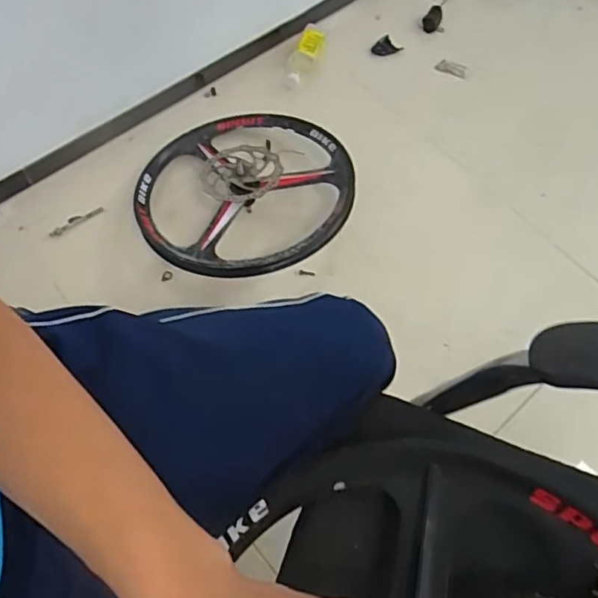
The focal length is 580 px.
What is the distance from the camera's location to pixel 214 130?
1208 millimetres

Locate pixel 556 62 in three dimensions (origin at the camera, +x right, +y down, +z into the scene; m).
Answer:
(0.622, -0.574, 1.410)

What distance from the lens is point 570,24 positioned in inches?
58.61

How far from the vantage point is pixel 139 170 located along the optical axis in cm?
116.7

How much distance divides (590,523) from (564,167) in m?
1.023

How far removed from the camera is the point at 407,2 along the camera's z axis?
4.869ft

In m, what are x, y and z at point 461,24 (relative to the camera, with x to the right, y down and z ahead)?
(0.413, -0.701, 1.471)

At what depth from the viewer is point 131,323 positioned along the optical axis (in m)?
0.483

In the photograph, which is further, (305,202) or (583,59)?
(583,59)

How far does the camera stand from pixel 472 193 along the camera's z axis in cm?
128.8

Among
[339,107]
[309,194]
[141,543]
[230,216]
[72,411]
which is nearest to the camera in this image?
[141,543]

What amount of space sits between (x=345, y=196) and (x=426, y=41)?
0.635m

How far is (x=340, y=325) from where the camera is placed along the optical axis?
0.529 meters

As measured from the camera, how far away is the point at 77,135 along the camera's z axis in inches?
44.36

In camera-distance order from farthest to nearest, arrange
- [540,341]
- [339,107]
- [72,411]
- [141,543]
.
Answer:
[339,107] > [540,341] > [72,411] > [141,543]

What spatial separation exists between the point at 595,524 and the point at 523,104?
1.185m

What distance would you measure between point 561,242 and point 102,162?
959mm

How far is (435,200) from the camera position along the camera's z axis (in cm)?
126.6

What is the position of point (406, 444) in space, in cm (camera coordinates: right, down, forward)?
(8.5, 11.6, 46.9)

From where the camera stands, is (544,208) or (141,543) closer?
(141,543)

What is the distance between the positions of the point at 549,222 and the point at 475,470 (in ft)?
2.979

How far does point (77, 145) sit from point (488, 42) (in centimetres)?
101.6

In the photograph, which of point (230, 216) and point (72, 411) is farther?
point (230, 216)
